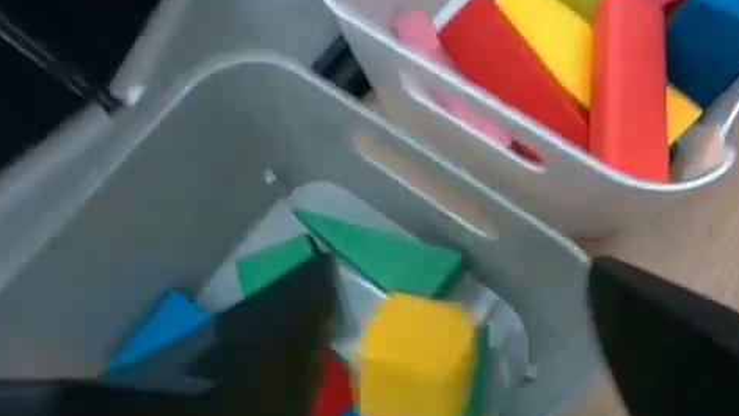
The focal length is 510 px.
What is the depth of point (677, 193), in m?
0.129
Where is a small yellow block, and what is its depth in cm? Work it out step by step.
Position in the image: (416, 344)
Endpoints: (359, 356), (470, 377)
Apparent size = √((470 - 359)² + (377 - 356)²) = 113 px
True size ≈ 3.0 cm
Distance from the camera = focal length · true size / apparent size = 510 · 3.0 / 113 = 13.5 cm
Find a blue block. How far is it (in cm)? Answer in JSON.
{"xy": [730, 19], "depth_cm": 16.5}
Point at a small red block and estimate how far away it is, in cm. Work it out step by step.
Position in the image: (628, 143)
Endpoints: (593, 87), (665, 85)
Apparent size = √((665 - 593)² + (87 - 85)²) = 72 px
True size ≈ 2.3 cm
Distance from the camera = focal length · true size / apparent size = 510 · 2.3 / 72 = 16.3 cm
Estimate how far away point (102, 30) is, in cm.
112.6
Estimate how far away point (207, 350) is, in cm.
6.4
